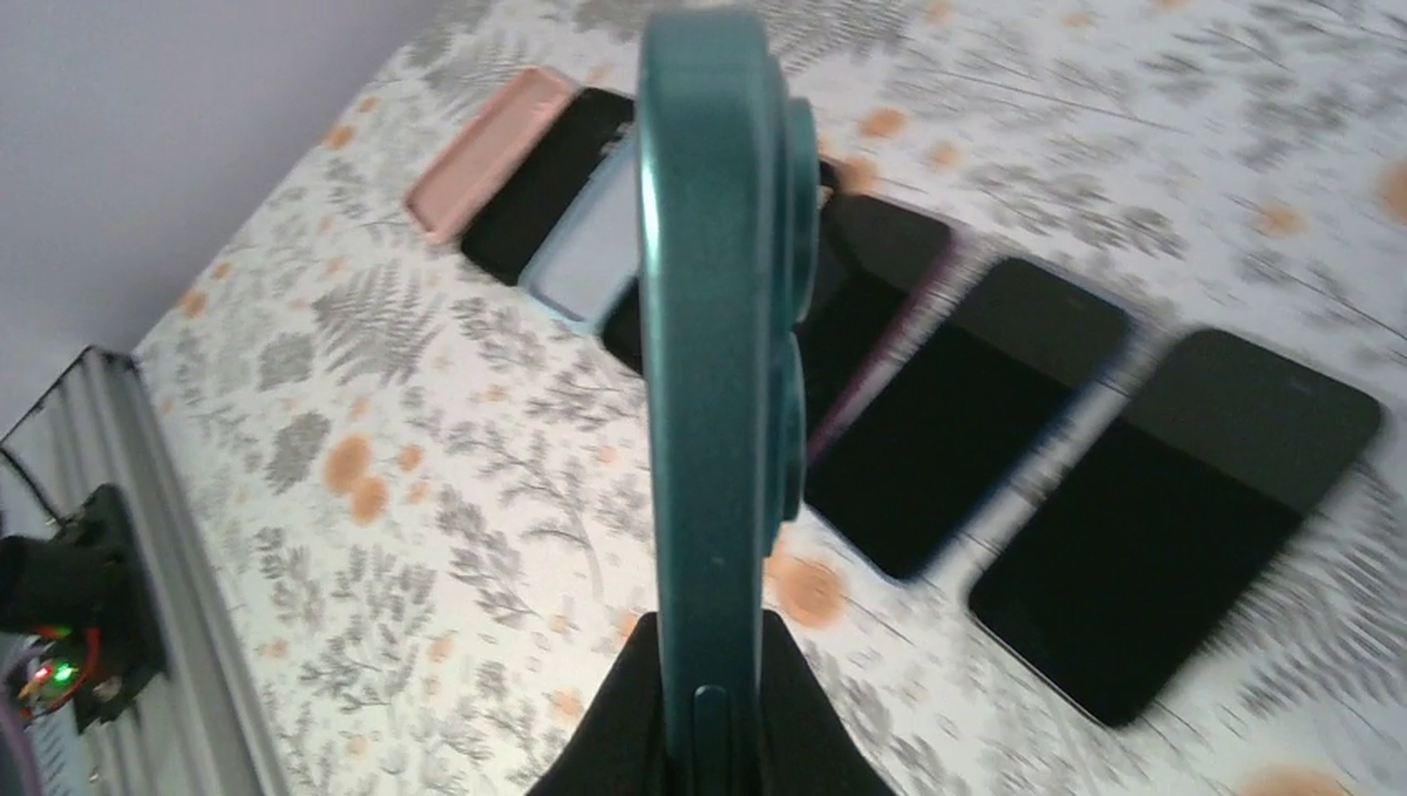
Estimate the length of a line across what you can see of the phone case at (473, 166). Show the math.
Actual span ≈ 15.8 cm
Edge pixels: (417, 228), (558, 74)
Span in pixels = √((558 - 417)² + (228 - 74)²) = 209 px
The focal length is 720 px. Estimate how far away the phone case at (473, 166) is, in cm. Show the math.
Distance from the camera = focal length × actual span / span in pixels = 720 × 15.8 / 209 = 54.4 cm
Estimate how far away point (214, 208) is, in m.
0.70
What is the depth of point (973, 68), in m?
0.38
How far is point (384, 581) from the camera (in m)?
0.41
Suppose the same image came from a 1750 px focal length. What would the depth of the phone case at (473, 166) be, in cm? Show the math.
Distance from the camera = focal length × actual span / span in pixels = 1750 × 15.8 / 209 = 132.3 cm
